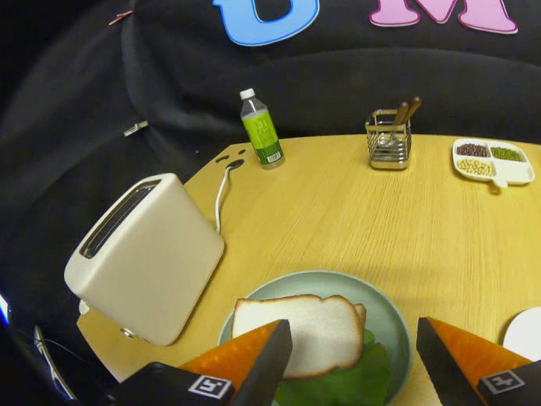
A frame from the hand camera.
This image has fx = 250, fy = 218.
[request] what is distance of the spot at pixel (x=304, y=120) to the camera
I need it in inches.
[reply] 28.2 inches.
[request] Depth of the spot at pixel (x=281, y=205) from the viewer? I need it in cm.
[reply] 47.2 centimetres.
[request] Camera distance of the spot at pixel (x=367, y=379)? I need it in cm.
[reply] 15.8 centimetres.
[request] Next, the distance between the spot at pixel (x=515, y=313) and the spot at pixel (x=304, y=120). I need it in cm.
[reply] 72.1 centimetres.
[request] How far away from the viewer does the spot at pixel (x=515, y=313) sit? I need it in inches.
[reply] 5.8 inches.
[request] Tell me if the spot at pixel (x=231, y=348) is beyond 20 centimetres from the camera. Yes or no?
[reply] No.
